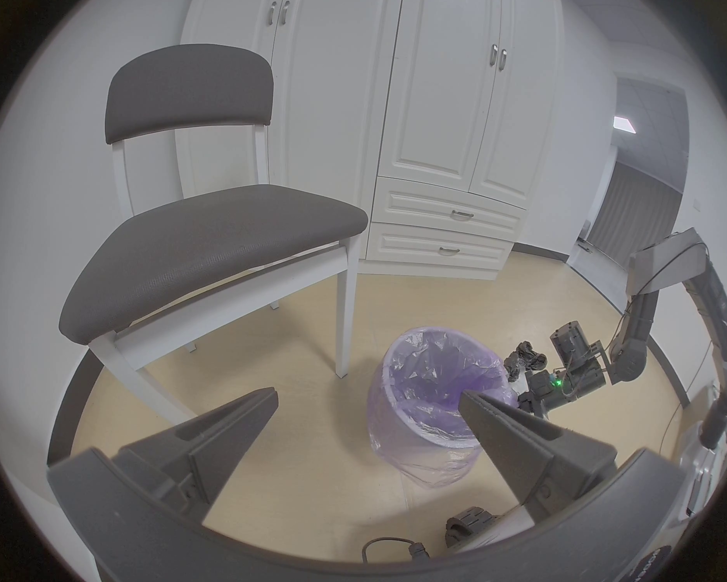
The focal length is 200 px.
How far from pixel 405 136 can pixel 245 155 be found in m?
0.580

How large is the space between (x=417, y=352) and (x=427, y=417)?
0.130 metres

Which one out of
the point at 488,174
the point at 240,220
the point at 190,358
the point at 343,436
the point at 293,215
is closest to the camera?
the point at 240,220

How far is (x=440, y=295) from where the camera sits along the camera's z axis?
89.4 cm

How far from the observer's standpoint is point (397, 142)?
2.026 ft

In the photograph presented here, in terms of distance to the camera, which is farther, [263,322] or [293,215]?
[263,322]

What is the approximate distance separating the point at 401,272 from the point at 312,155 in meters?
0.640

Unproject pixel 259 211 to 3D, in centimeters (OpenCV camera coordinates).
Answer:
(-14.3, -11.0, 24.9)

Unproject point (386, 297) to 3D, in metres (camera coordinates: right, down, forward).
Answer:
(0.099, 0.026, 0.844)

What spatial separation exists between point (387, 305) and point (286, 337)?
0.399 m

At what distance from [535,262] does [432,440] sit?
2017 millimetres

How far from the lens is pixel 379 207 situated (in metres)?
0.764

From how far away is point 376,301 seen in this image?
0.814 meters

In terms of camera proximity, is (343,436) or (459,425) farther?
(343,436)

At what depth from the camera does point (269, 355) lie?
0.556 meters

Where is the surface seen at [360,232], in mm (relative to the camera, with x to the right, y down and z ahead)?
(-4, -82, 276)

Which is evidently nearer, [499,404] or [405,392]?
[499,404]

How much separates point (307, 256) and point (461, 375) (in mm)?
337

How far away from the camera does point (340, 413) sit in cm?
44.8

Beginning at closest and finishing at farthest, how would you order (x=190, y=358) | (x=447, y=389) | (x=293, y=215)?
(x=293, y=215), (x=447, y=389), (x=190, y=358)

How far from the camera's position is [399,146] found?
62.7 cm

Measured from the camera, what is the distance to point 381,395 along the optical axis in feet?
0.910

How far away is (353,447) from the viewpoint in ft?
1.261
